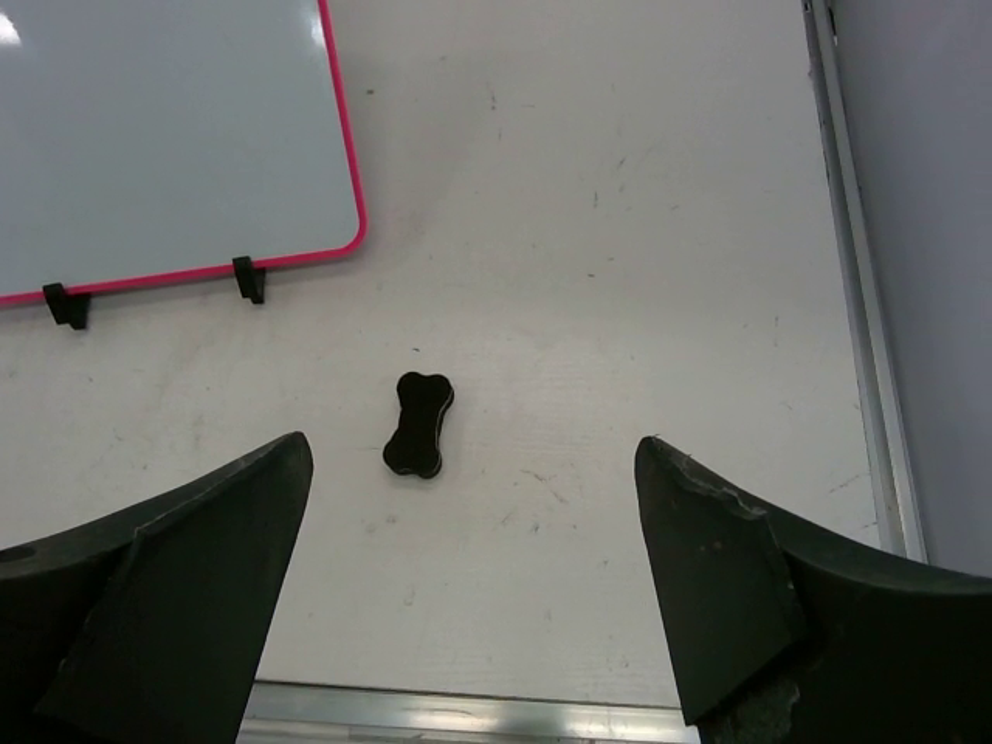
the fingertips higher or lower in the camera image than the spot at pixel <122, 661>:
higher
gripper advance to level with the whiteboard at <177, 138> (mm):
325
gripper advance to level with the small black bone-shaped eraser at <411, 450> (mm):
147
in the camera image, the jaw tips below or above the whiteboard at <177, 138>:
below
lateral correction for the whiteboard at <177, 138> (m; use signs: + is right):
-0.225
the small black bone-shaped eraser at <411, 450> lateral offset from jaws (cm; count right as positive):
-5.3
